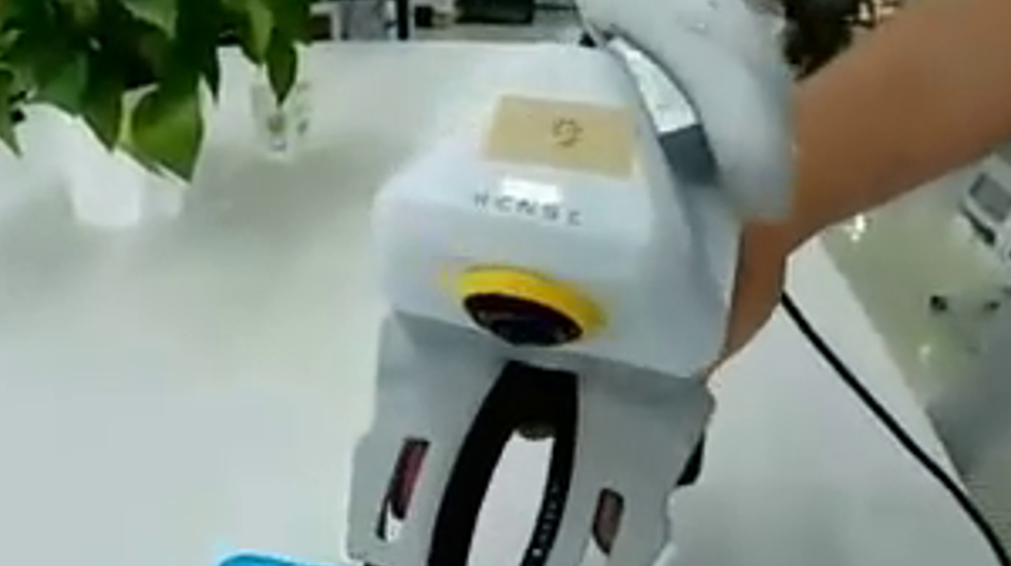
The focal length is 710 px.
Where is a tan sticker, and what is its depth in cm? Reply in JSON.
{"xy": [554, 133], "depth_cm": 11.7}
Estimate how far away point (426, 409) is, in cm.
17.8
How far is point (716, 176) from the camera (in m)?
0.125
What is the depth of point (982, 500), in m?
0.293
